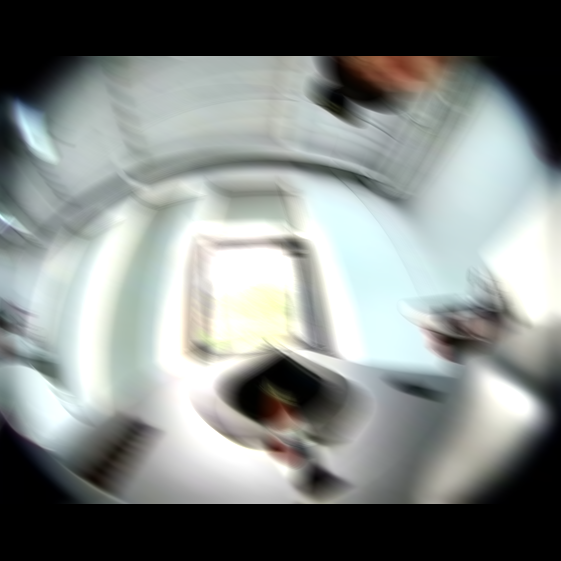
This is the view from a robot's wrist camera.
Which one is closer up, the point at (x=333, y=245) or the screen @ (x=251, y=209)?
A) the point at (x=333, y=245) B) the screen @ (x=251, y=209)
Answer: A
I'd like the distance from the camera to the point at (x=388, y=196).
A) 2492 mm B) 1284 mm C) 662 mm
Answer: B
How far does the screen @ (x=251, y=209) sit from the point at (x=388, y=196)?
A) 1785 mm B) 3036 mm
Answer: A
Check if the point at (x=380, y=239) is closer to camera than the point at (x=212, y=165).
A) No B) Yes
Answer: B
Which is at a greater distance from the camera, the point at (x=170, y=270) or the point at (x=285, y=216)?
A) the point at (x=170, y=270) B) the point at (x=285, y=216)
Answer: B
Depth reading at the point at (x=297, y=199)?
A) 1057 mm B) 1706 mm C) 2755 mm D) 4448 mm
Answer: A
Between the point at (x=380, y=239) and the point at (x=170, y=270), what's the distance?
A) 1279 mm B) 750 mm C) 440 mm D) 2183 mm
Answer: A
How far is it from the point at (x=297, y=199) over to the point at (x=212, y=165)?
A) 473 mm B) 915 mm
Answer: B
